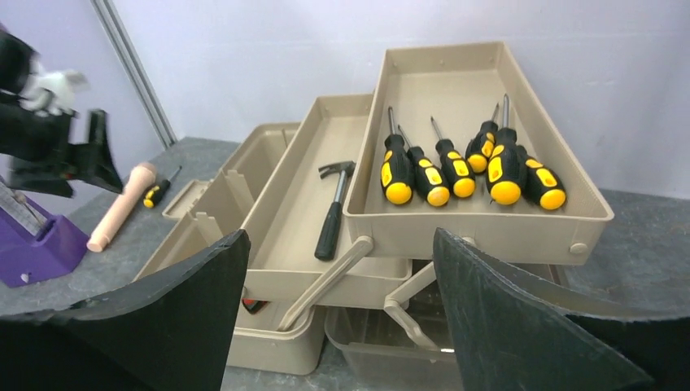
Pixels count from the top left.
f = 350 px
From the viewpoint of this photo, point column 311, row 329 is 33.4 cm away.
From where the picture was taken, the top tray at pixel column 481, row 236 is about 23.2 cm away.
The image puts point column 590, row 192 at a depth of 23.0 cm.
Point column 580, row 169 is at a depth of 24.6 cm.
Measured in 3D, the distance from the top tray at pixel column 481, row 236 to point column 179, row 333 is 19.6 cm.
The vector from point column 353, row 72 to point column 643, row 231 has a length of 50.8 cm.
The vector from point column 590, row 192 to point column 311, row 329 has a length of 25.5 cm.
